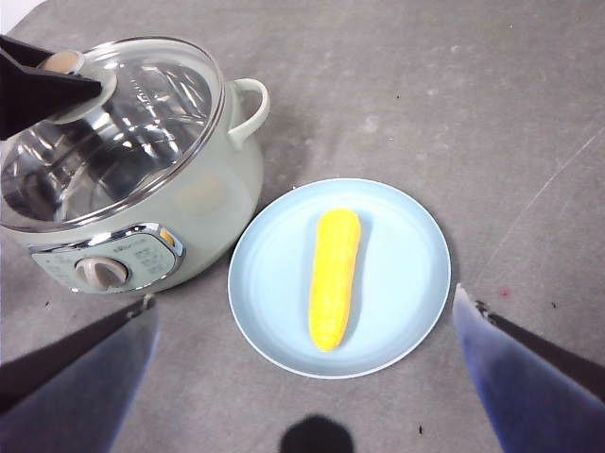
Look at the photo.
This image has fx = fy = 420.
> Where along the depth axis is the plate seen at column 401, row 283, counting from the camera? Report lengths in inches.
about 15.3in
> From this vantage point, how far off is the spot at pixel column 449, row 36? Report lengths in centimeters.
about 58.0cm
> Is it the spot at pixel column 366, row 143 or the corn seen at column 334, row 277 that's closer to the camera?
the corn seen at column 334, row 277
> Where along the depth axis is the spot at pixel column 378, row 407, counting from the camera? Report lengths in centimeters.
about 33.8cm
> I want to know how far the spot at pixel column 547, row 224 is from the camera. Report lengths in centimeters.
about 39.7cm
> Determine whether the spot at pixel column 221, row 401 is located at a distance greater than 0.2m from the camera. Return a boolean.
true
